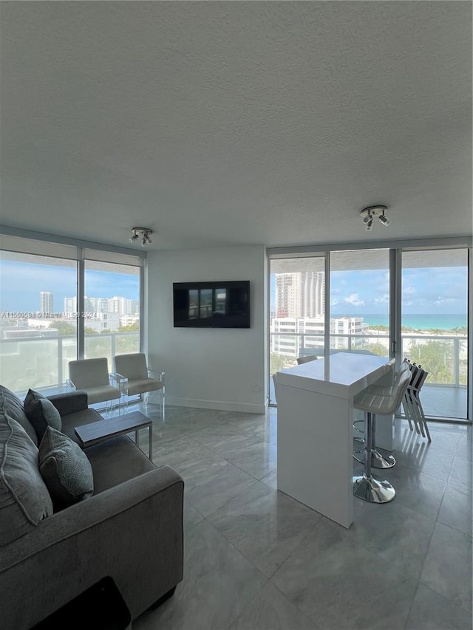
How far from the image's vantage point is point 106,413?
397 cm

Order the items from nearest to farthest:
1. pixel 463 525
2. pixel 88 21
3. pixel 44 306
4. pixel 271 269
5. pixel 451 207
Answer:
pixel 88 21
pixel 463 525
pixel 451 207
pixel 44 306
pixel 271 269

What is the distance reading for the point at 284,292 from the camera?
4.46 m

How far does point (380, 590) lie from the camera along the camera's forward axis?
1454 millimetres

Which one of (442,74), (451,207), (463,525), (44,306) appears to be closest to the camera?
(442,74)

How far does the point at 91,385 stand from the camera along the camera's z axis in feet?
12.4

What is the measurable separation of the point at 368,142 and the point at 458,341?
355 centimetres

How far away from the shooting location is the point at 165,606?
1.39 metres

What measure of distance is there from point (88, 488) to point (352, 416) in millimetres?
1614

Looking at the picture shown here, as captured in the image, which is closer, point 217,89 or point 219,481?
point 217,89

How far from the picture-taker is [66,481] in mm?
1326

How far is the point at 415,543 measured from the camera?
1766mm

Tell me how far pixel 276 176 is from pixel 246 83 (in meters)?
0.88

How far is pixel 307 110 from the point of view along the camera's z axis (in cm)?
133

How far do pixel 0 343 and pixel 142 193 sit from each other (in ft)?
8.77

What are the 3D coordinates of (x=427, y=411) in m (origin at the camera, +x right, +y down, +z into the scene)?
(2.76, 1.40, 4.02)

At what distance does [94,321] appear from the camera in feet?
13.8

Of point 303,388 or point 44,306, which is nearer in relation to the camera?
point 303,388

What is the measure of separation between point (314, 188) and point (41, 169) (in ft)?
6.54

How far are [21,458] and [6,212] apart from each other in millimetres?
2633

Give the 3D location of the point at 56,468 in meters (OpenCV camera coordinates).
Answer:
(-0.87, 0.74, 1.34)

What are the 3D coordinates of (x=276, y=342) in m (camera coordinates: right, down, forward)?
(0.66, 0.45, 4.56)
